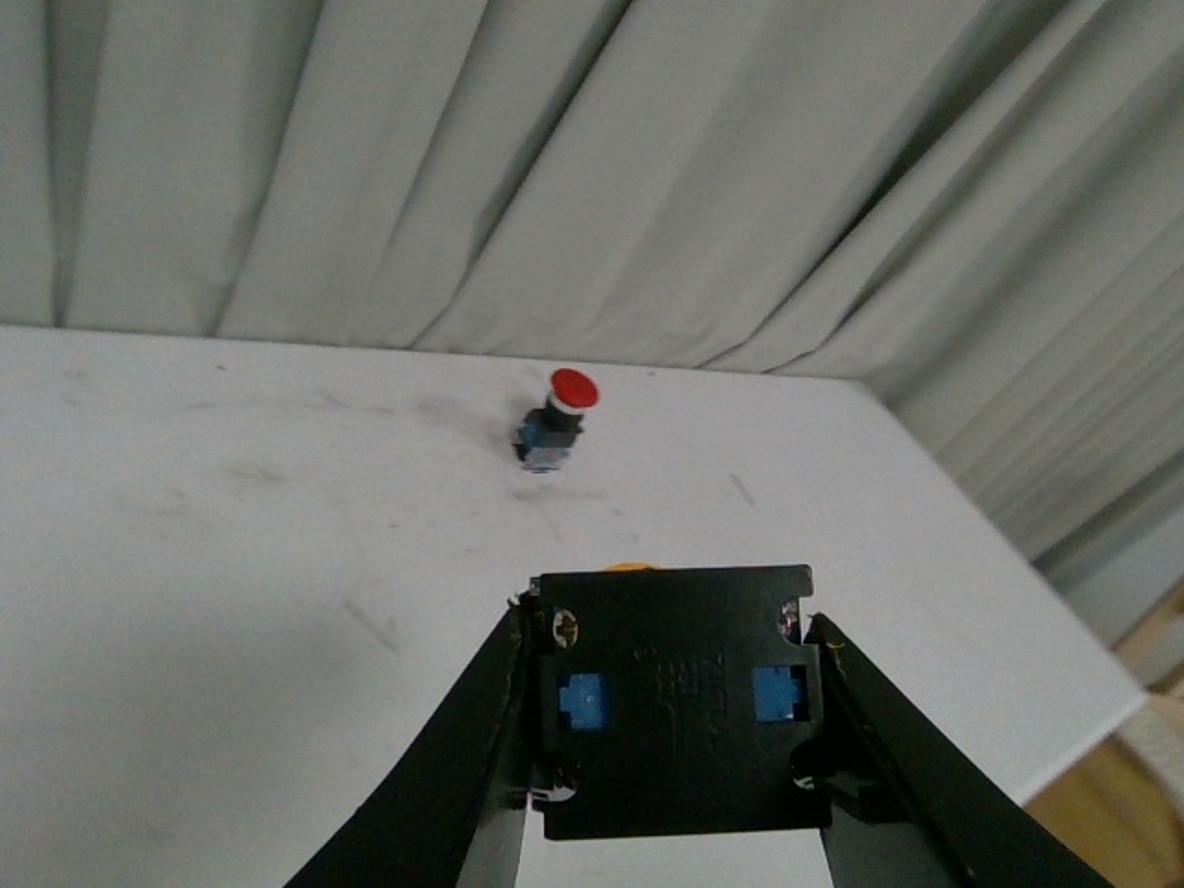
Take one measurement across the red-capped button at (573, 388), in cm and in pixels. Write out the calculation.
True size ≈ 3.5 cm
Endpoints: (557, 372), (591, 406)
Apparent size = √((591 - 557)² + (406 - 372)²) = 48 px
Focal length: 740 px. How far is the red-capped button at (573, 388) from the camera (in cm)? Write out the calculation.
Distance from the camera = focal length × true size / apparent size = 740 × 3.5 / 48 = 54.0 cm
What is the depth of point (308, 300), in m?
0.493
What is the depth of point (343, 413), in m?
0.510
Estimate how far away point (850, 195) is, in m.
0.644
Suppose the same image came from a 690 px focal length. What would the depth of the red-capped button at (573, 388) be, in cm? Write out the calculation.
Distance from the camera = focal length × true size / apparent size = 690 × 3.5 / 48 = 50.3 cm
